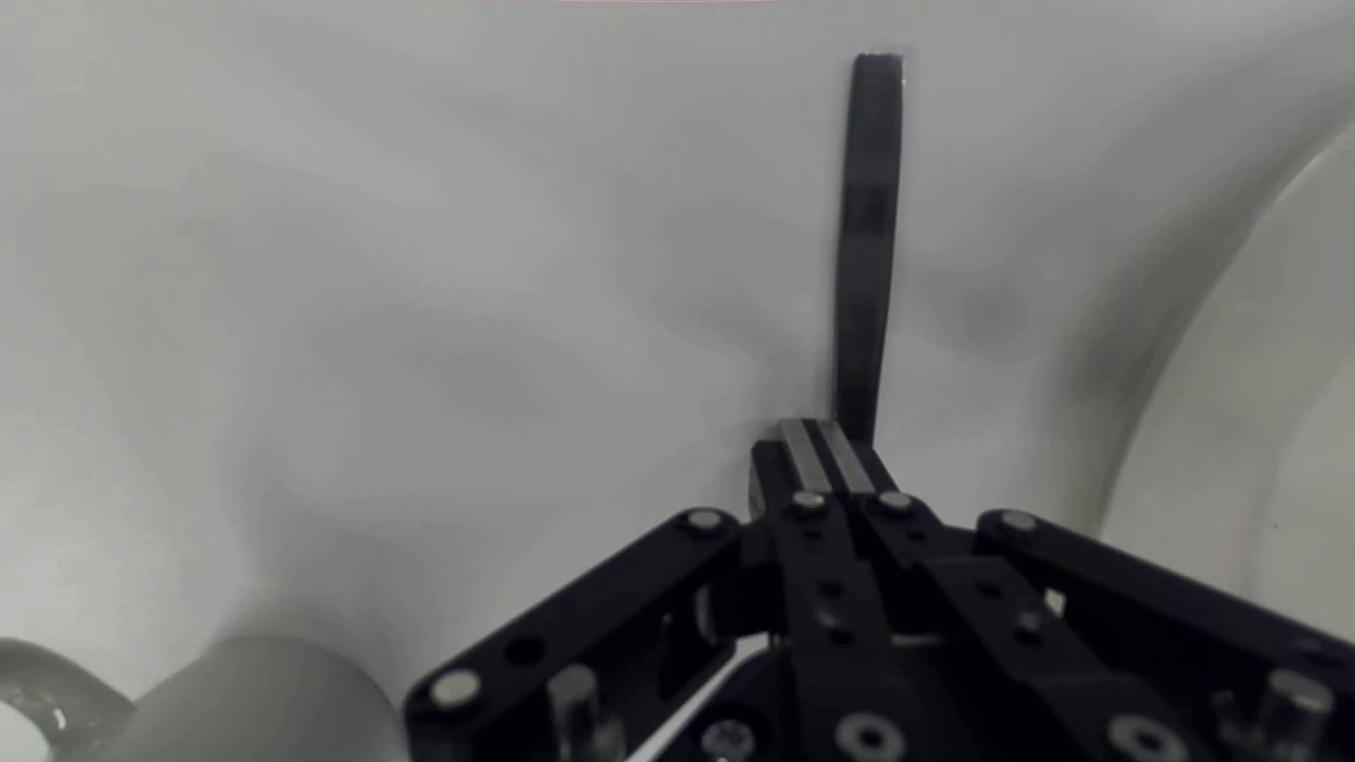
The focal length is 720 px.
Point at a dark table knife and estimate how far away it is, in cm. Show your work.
Position in the image: (871, 211)
Opposite edges: (836, 246), (893, 251)
Apparent size = sqrt((893 - 836)**2 + (251 - 246)**2) = 57 px
Physical size ~ 1.2 cm
Distance = focal length * physical size / apparent size = 720 * 1.2 / 57 = 15.2 cm
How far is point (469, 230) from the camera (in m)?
0.159
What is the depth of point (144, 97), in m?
0.154
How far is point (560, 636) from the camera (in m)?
0.093
